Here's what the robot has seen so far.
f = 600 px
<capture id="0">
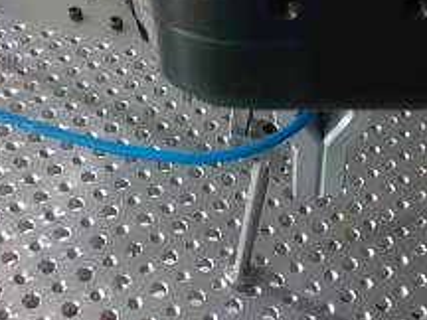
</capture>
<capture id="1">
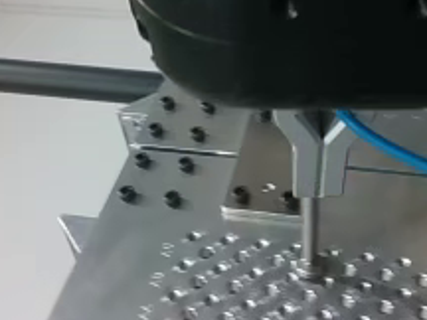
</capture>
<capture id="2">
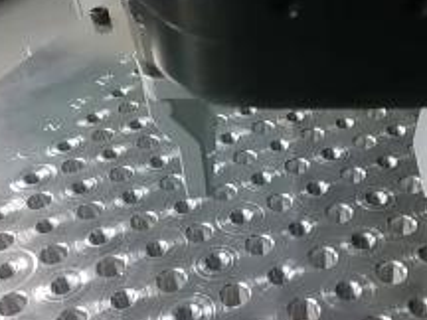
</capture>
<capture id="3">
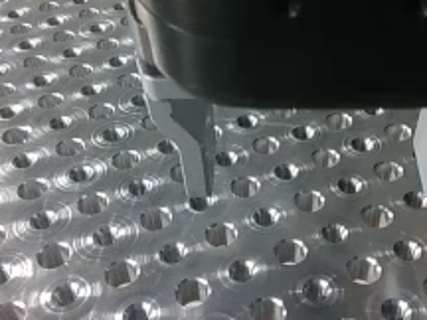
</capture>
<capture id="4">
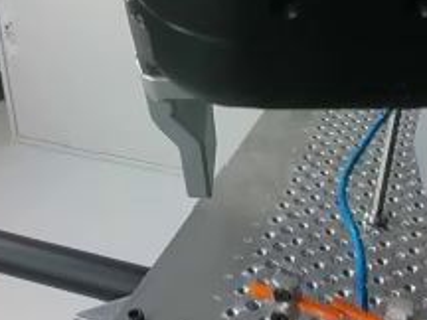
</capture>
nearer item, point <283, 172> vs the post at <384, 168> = the post at <384, 168>
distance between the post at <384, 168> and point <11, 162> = 157 cm
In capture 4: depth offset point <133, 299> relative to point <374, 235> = -6 cm
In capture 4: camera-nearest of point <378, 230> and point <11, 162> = point <378, 230>
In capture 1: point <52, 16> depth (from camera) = 188 cm
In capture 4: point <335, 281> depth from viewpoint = 39 cm
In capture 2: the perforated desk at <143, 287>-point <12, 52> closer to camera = the perforated desk at <143, 287>
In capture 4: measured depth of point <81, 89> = 174 cm
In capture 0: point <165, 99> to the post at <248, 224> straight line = 15 cm
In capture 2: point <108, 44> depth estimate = 31 cm
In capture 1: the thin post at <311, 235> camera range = 31 cm
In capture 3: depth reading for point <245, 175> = 18 cm
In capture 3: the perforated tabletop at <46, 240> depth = 17 cm
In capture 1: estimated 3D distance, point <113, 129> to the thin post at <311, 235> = 123 cm
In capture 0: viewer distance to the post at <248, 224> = 28 cm
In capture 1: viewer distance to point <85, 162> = 143 cm
